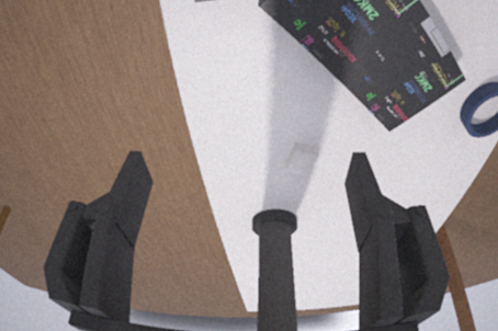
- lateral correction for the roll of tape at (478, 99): 12 inches right.
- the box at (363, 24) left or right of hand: Right.
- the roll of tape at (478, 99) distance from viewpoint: 15 inches.
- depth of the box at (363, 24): 12 inches.
